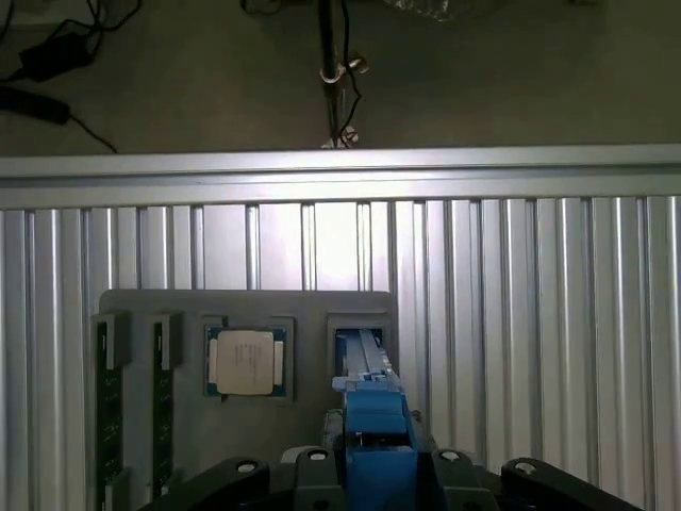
Please compute the straight-line distance between the spot at pixel (584, 315) and the tray at (245, 307). (in cm) Reply in plain English. That's roughly 24.0 centimeters.
Please compute the straight-line distance between the chip at (248, 362) and the spot at pixel (431, 70). (in cm) Reply in plain English. That's roughly 107.5 centimeters.
Please compute the straight-line distance between the spot at pixel (352, 273) and the spot at pixel (106, 99). (in cm) Reply in plain English. That's roughly 115.7 centimeters.
Please compute the straight-line distance between the spot at pixel (169, 342) and the spot at pixel (607, 69). (in cm) Reply in plain English. That's roughly 134.2 centimeters.
